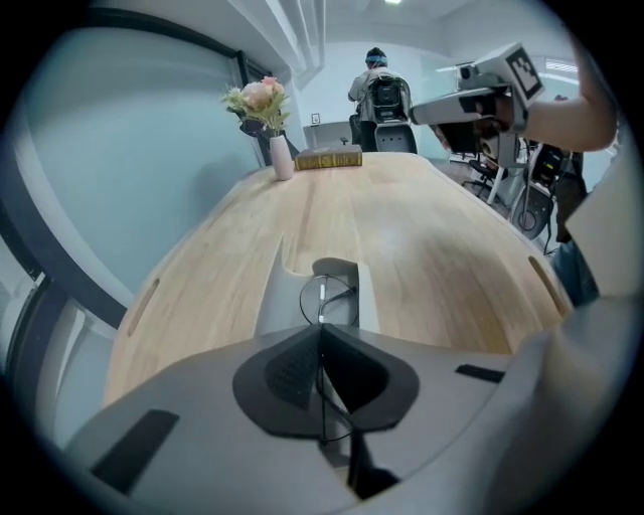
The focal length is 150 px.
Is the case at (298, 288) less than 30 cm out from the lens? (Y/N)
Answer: Y
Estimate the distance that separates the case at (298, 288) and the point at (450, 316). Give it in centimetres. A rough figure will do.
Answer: 16 cm
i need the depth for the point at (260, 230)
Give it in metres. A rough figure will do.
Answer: 0.25 m
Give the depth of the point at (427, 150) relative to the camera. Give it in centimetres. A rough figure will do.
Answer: 260 cm
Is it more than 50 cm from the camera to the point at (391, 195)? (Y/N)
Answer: N
